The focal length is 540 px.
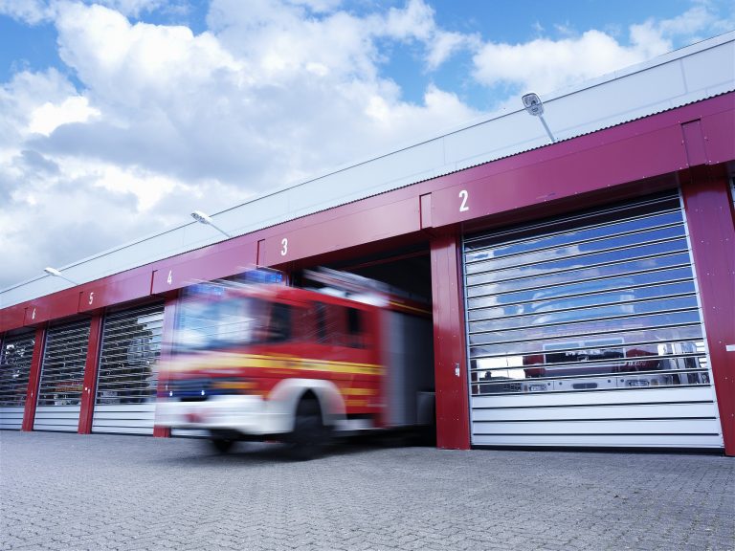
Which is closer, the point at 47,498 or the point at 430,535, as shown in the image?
the point at 430,535

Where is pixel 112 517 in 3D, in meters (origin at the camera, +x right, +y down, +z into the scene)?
(-2.12, 2.01, 4.47)

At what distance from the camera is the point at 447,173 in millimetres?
10422

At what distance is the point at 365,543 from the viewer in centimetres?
353

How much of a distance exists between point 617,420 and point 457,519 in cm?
531

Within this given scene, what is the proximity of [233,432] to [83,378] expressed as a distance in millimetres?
12926

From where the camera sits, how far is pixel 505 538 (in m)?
3.62

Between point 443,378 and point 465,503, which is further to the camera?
point 443,378

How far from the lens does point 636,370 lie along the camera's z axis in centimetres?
836

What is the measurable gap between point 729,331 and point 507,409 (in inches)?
141

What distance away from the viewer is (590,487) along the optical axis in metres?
5.43

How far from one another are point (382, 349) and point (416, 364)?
1.38 meters

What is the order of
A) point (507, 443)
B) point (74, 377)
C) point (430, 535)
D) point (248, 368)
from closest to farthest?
point (430, 535)
point (248, 368)
point (507, 443)
point (74, 377)

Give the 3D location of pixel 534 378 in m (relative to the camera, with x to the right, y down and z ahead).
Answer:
(2.89, 1.78, 9.30)

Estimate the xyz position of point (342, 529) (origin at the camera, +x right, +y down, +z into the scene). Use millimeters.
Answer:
(-185, 1856, 3922)

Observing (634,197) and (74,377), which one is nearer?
(634,197)

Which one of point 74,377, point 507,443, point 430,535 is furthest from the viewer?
point 74,377

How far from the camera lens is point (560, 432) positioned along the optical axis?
8859mm

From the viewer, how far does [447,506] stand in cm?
466

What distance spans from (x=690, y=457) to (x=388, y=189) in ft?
24.3

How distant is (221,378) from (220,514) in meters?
3.35

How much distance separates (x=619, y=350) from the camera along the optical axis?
8.59m

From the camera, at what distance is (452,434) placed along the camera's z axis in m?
9.62
